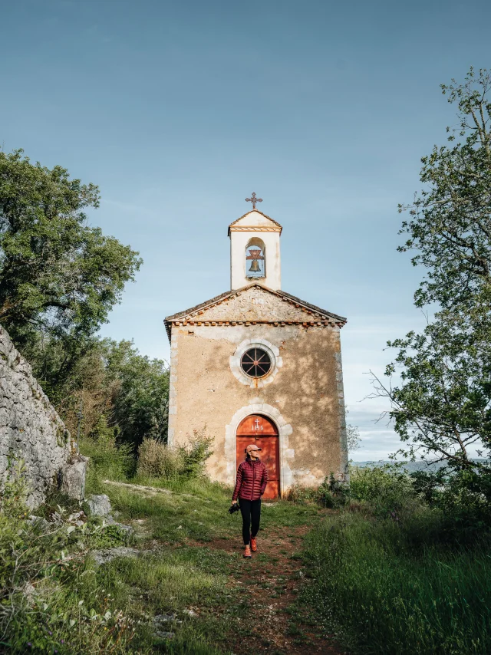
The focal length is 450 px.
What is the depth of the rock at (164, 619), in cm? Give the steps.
Edge pixels: (152, 621), (176, 617)
Actual span ≈ 23.0 cm
Apparent span = √((176 − 152)² + (621 − 617)²) = 24 px
Distance from the camera = focal length × actual span / apparent span = 450 × 23.0 / 24 = 431.2 cm
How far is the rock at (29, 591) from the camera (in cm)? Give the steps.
Edge pixels: (29, 582), (29, 602)
Actual span ≈ 14.2 cm
Apparent span = 602 − 582 = 20 px
Distance from the camera = focal length × actual span / apparent span = 450 × 14.2 / 20 = 319.5 cm
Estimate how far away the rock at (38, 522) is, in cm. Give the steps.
Edge pixels: (27, 518), (52, 527)
Actual span ≈ 28.1 cm
Apparent span = √((52 − 27)² + (527 − 518)²) = 27 px
Distance from the camera = focal length × actual span / apparent span = 450 × 28.1 / 27 = 468.3 cm
